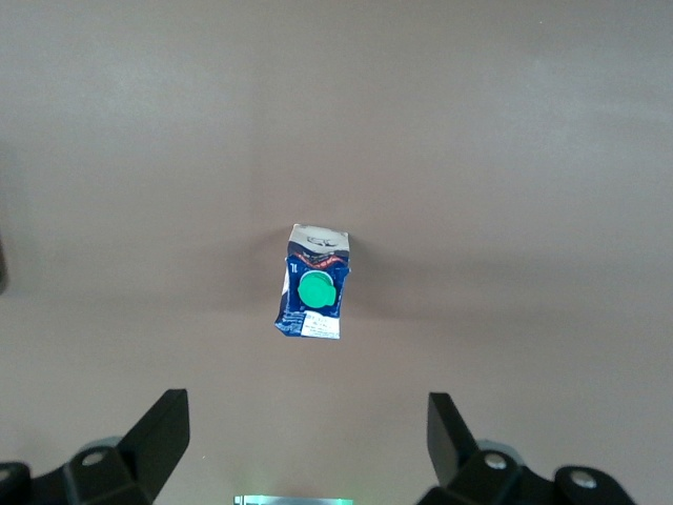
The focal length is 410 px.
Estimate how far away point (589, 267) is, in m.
0.578
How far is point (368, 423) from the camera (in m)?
0.632
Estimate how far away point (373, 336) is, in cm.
59.7
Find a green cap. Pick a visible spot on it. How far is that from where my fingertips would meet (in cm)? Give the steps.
Where the fingertips would meet: pixel (312, 402), depth ≈ 16.4 cm
Green cap: pixel (317, 284), depth ≈ 37.5 cm
Forward = object depth − fingertip depth = 37.5 − 16.4 = 21.1 cm
Right of the fingertips ≈ -0.9 cm
Down from the fingertips ≈ -3.2 cm
Total distance = √(forward² + right² + down²) = √(21.1² + (-0.9)² + (-3.2)²) = 21.4 cm
